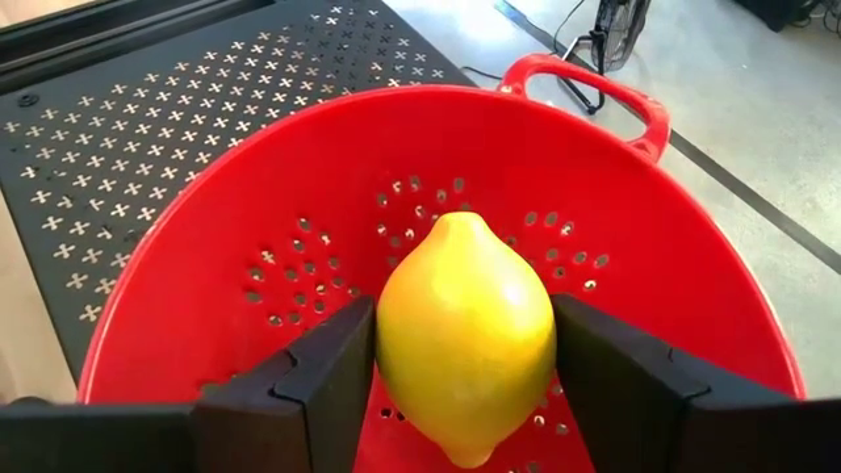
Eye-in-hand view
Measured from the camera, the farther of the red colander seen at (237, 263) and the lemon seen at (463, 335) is the red colander.
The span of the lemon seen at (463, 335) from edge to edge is 4.6 centimetres.
